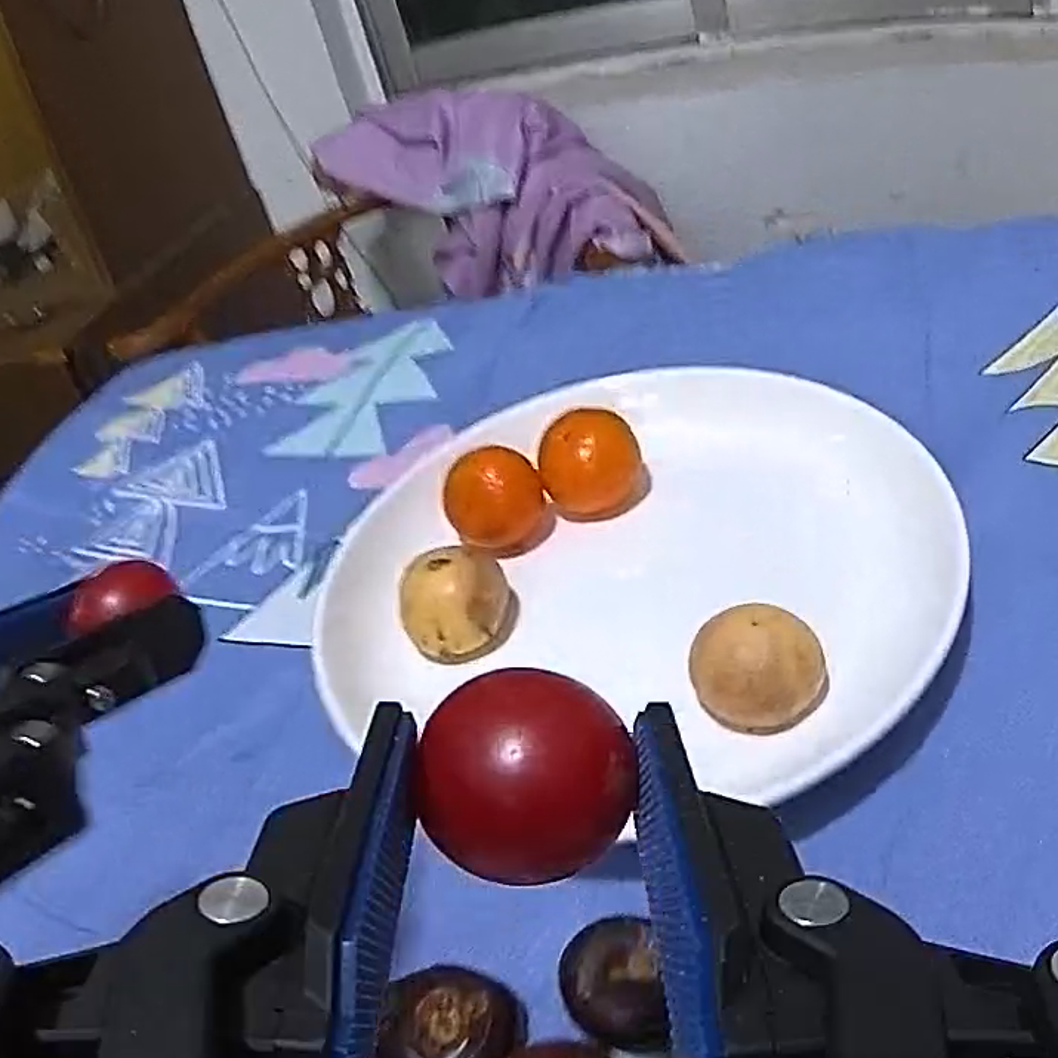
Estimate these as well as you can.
width of the tan fruit at (755,663) (centimeters):
4.4
sensor-to-tan fruit at (755,663) distance (centimeters):
28.7
